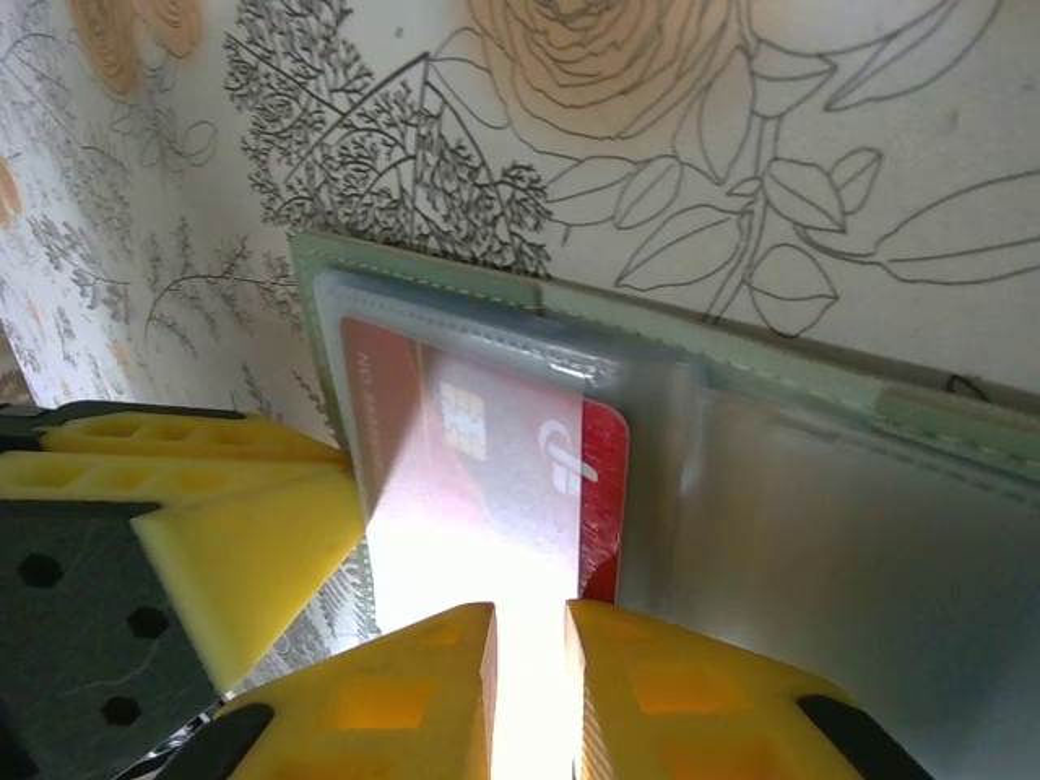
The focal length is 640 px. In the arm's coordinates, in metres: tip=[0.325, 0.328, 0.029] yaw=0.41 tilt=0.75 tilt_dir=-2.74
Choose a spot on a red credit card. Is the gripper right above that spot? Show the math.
Red credit card: pixel (488, 455)
Going straight down, the gripper lands at: (557, 610)
Gap right in the picture: about -0.013 m
Gap up in the picture: about 0.022 m
Picture right, in the arm's axes = (cos(yaw), sin(yaw)) = (cos(0.41), sin(0.41)) = (0.917, 0.399)
Picture up, in the arm's axes = (-sin(yaw), cos(yaw)) = (-0.399, 0.917)
Move = gap right * picture right + gap up * picture up = -0.013 * (0.917, 0.399) + 0.022 * (-0.399, 0.917) = (-0.021, 0.015) m
New position = tip + move = (0.325, 0.328) + (-0.021, 0.015) = (0.304, 0.343) m
Length of the move = sqrt((-0.021)^2 + 0.015^2) = 0.026 m
Lined up (within 0.02 m)? 0.026 >= 0.02, so no
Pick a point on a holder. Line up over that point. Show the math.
Holder: pixel (423, 268)
Going straight down, the gripper lands at: (557, 610)
Gap right in the picture: about -0.036 m
Gap up in the picture: about 0.046 m
Picture right, in the arm's axes = (cos(yaw), sin(yaw)) = (cos(0.41), sin(0.41)) = (0.917, 0.399)
Picture up, in the arm's axes = (-sin(yaw), cos(yaw)) = (-0.399, 0.917)
Move = gap right * picture right + gap up * picture up = -0.036 * (0.917, 0.399) + 0.046 * (-0.399, 0.917) = (-0.051, 0.028) m
New position = tip + move = (0.325, 0.328) + (-0.051, 0.028) = (0.274, 0.356) m
Length of the move = sqrt((-0.051)^2 + 0.028^2) = 0.058 m
Lined up already (within 0.02 m)? 0.058 >= 0.02, so no
